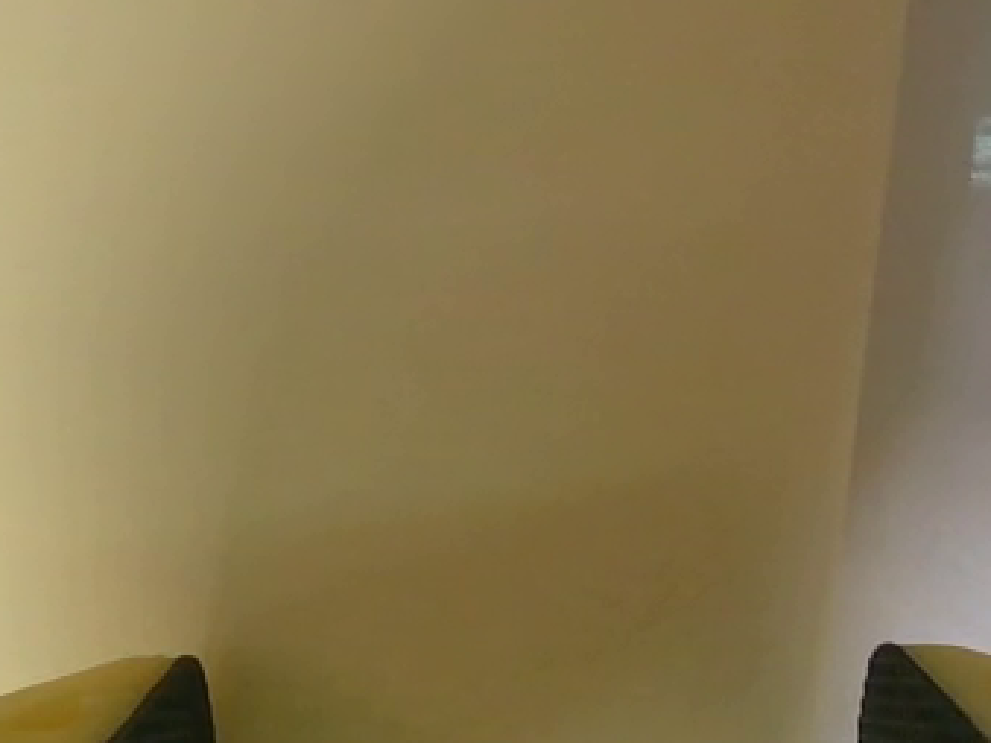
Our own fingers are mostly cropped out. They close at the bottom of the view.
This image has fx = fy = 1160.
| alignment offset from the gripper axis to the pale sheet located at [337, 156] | Left by 15 mm, up by 43 mm |
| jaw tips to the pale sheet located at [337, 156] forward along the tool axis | 12 mm |
